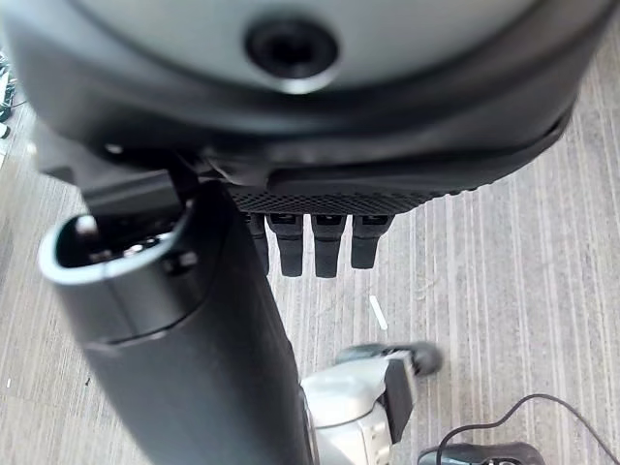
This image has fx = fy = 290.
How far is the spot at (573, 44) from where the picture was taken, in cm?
Somewhere near 4.3 cm.
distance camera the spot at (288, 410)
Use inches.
It's about 3.4 in away.
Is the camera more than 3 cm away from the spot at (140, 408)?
Yes.
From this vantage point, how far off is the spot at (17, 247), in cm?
The spot at (17, 247) sits about 111.0 cm away.
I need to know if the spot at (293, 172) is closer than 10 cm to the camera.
Yes.
